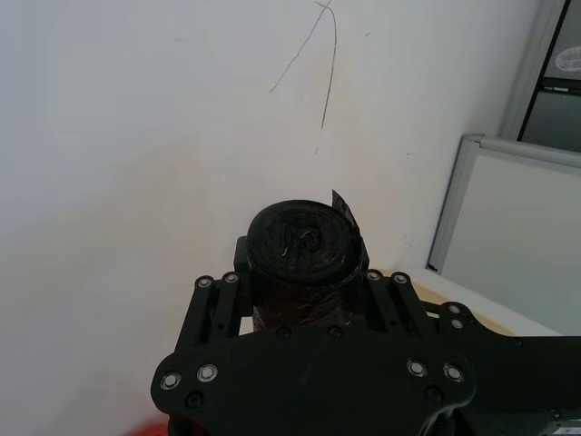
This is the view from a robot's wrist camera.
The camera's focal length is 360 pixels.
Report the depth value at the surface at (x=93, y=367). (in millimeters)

285 millimeters

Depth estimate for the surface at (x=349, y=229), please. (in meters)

0.18 meters

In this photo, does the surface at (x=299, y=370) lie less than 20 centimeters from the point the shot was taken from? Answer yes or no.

Yes

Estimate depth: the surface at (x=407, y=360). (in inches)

4 inches

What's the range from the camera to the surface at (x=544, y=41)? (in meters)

0.72 meters

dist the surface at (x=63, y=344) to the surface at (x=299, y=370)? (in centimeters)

23 centimeters

